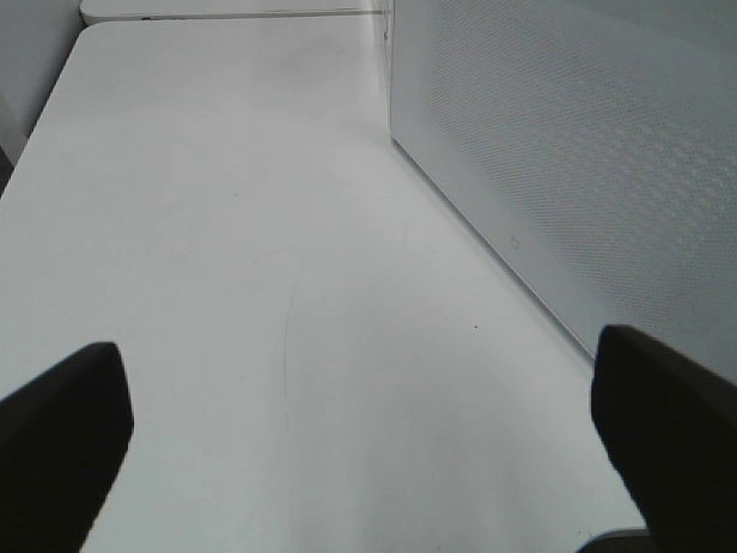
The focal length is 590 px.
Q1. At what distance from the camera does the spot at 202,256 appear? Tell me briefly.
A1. I'd say 18.0 inches.

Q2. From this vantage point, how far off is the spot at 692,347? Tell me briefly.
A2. About 12.4 inches from the camera.

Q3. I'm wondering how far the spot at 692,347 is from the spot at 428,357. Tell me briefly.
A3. About 6.1 inches, straight-line.

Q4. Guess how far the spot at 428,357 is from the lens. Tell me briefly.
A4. 15.8 inches or so.

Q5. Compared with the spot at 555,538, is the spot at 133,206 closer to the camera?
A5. No.

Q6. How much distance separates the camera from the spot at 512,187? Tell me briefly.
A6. About 15.7 inches.

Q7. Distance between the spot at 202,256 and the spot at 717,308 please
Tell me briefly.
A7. Roughly 13.5 inches in a straight line.

